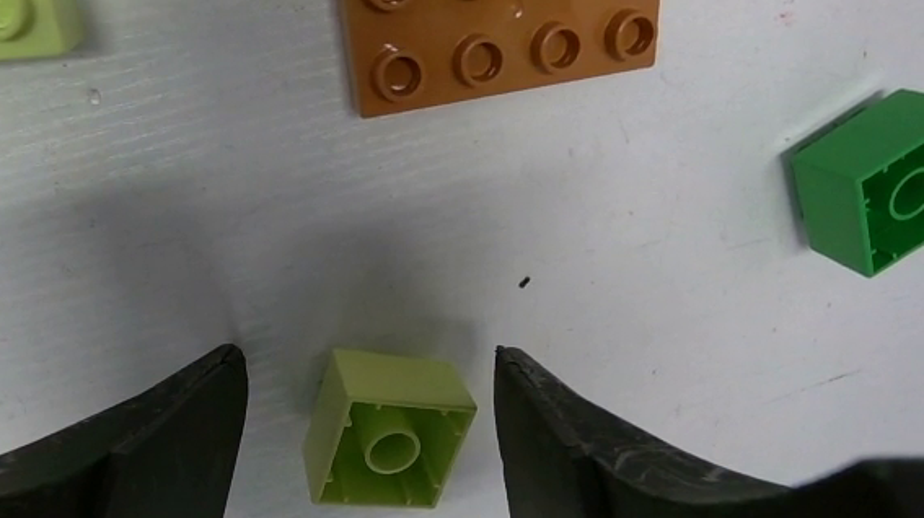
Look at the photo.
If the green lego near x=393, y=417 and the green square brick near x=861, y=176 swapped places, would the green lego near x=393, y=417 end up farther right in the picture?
Yes.
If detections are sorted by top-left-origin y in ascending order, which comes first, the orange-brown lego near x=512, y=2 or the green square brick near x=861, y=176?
The orange-brown lego.
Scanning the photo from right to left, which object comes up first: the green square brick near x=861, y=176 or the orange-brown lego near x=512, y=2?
The green square brick.
